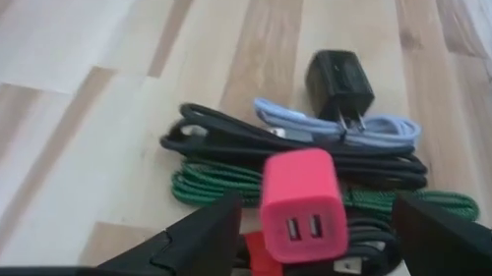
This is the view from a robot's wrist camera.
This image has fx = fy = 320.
The black plug is fixed. To meet it, should the red charger go farther from the camera or closer to the camera? Reply with one of those two words. -> farther
Would you say the black plug is to the left of my fingertips? -> no
To get to the black plug, does the red charger need to travel up or down in the frame? -> up
